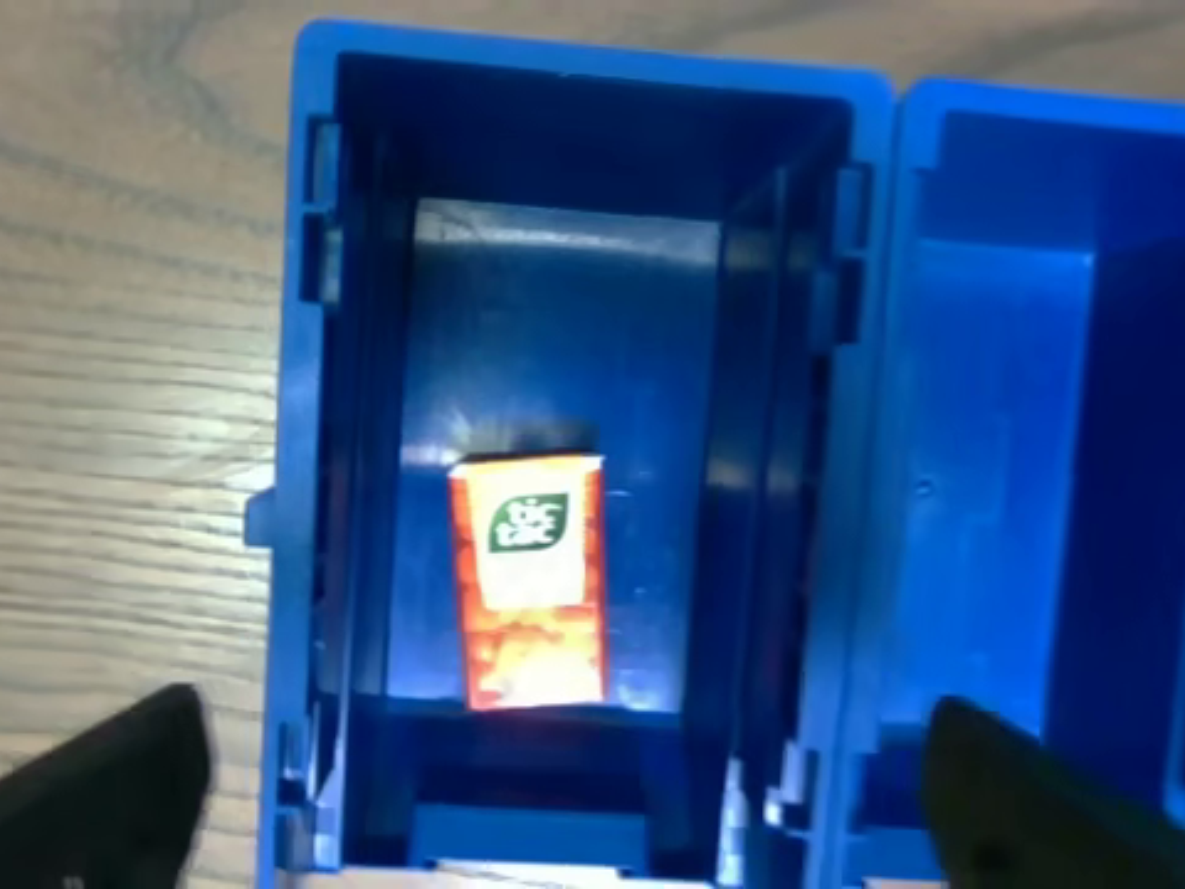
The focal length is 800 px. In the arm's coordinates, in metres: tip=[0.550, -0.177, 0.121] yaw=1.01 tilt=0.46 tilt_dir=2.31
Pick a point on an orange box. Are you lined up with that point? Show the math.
Orange box: pixel (524, 497)
Where the gripper would land: (520, 586)
Gap right in the image ≈ 0.001 m
Gap up in the image ≈ 0.022 m
Image right, in the arm's axes = (cos(yaw), sin(yaw)) = (cos(1.01), sin(1.01)) = (0.532, 0.847)
Image up, in the arm's axes = (-sin(yaw), cos(yaw)) = (-0.847, 0.532)
Move = gap right · image right + gap up · image up = 0.001 · (0.532, 0.847) + 0.022 · (-0.847, 0.532) = (-0.018, 0.013) m
New position = tip + move = (0.550, -0.177) + (-0.018, 0.013) = (0.532, -0.164) m
Length of the move = √((-0.018)² + 0.013²) = 0.022 m
Lined up (within 0.02 m)? 0.022 ≥ 0.02, so no
